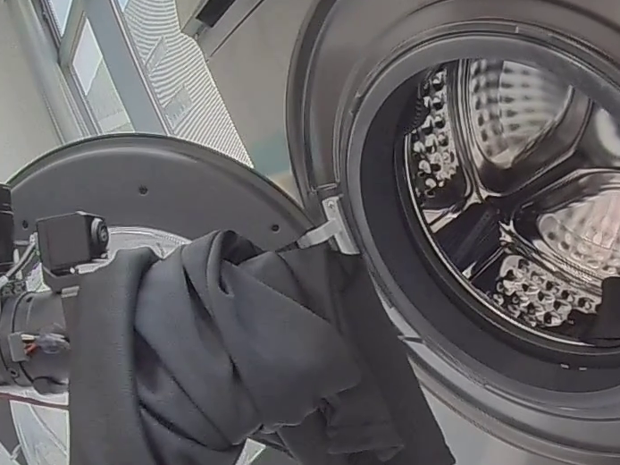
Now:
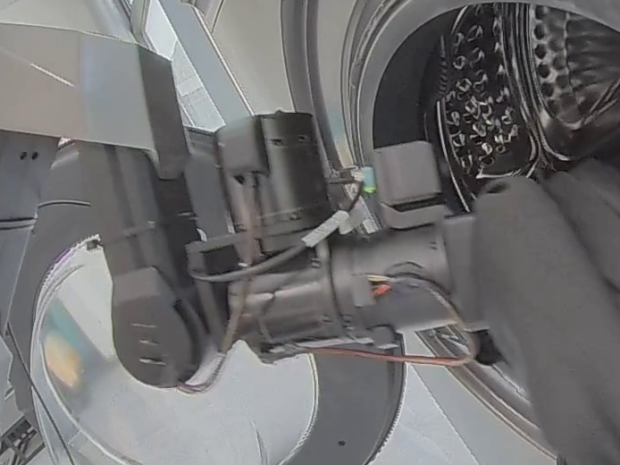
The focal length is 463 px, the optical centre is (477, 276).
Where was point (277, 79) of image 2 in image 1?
[272, 110]
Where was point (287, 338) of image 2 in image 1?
moved
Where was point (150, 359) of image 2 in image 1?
moved
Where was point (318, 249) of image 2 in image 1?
moved
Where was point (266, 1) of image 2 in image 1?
[277, 42]
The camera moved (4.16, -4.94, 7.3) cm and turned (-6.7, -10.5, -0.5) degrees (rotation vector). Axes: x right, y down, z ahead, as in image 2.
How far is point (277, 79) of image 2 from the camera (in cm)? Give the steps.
In image 1: (272, 110)
Lens distortion: too large to triangulate
Depth ~ 33.6 cm
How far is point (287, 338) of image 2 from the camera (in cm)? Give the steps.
In image 1: it moved, so can't triangulate
Depth ~ 22.7 cm
